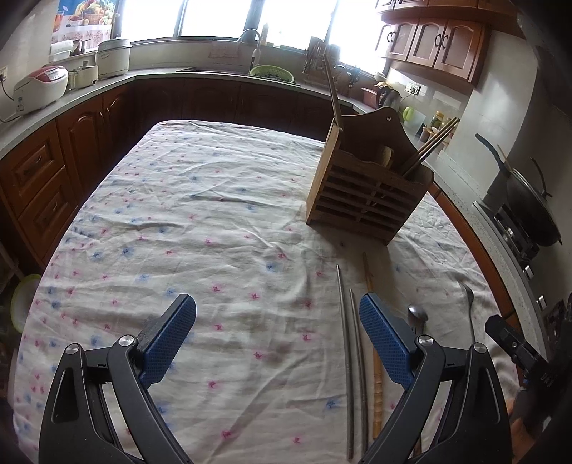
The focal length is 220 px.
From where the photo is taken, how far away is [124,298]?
0.17 metres

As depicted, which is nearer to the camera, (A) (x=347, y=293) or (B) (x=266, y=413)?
(B) (x=266, y=413)

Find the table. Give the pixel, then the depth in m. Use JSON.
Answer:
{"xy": [200, 221], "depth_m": 0.263}

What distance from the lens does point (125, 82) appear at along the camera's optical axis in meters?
0.84

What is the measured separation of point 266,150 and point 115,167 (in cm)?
30.5

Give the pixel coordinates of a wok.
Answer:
(529, 211)

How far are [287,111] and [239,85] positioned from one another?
1.126 ft

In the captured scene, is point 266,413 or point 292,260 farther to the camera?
point 292,260

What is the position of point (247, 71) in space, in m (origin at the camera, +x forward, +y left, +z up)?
(1.376, 0.216, 1.270)

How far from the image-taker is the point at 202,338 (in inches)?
6.66

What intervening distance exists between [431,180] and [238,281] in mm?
270

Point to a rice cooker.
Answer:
[41,86]

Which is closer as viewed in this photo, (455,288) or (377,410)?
(377,410)

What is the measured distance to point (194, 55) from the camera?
1257mm

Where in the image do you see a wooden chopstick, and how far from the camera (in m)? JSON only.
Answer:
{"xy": [377, 381], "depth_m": 0.165}

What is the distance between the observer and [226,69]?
4.500ft

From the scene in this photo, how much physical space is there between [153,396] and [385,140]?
391mm

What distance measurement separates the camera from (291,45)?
1330 millimetres

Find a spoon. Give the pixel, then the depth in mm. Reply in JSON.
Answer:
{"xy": [417, 316], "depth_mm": 228}

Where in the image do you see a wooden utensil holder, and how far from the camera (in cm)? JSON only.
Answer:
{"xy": [368, 193], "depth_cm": 26.2}

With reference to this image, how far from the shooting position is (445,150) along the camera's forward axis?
0.80m

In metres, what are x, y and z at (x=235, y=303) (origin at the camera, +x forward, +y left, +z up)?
(0.201, 0.038, -0.066)

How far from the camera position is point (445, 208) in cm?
54.4
